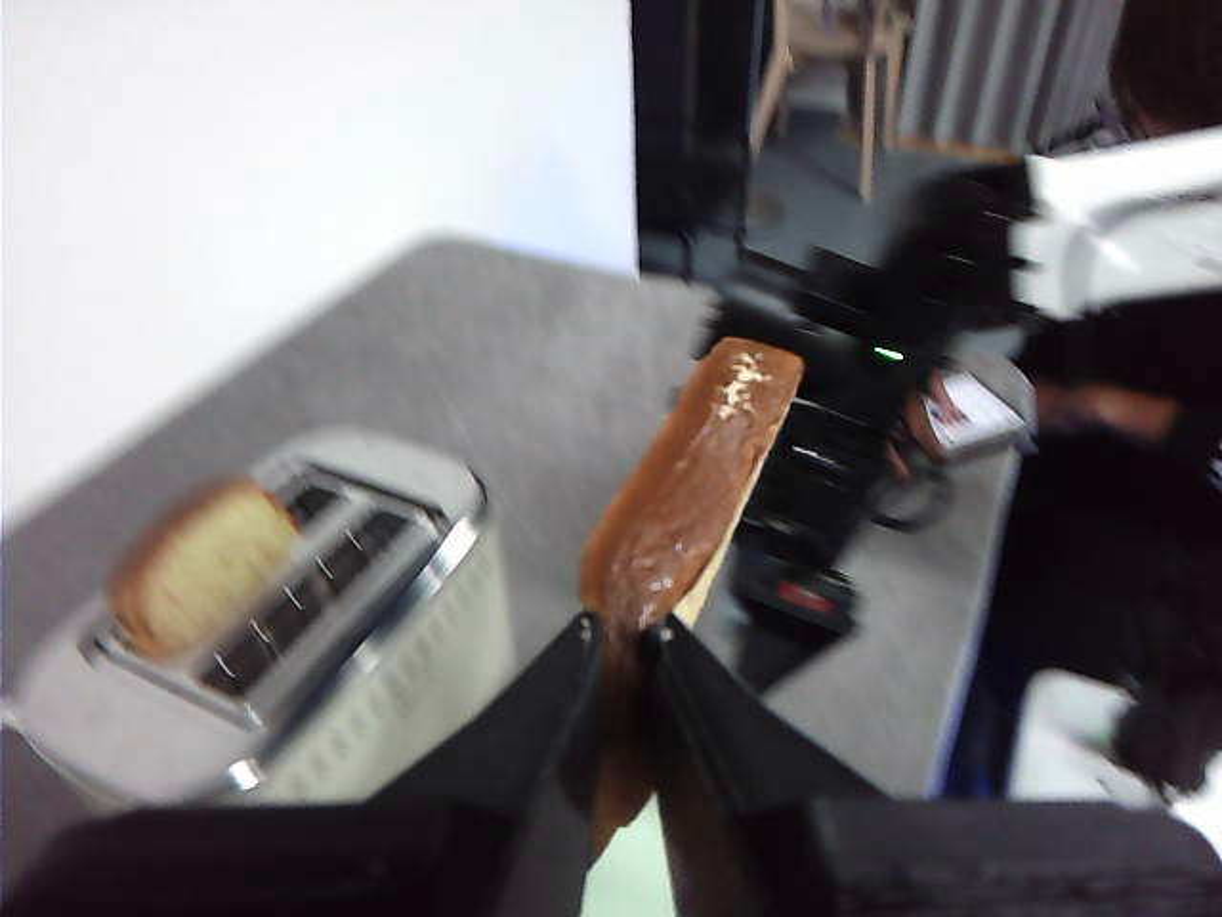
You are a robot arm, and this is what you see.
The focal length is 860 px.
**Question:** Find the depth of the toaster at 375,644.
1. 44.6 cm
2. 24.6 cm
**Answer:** 1. 44.6 cm

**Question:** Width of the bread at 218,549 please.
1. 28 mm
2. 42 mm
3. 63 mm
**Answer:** 3. 63 mm

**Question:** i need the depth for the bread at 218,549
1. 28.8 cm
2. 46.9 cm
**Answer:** 2. 46.9 cm

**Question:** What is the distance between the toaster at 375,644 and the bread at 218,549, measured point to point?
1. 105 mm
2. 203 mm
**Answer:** 1. 105 mm

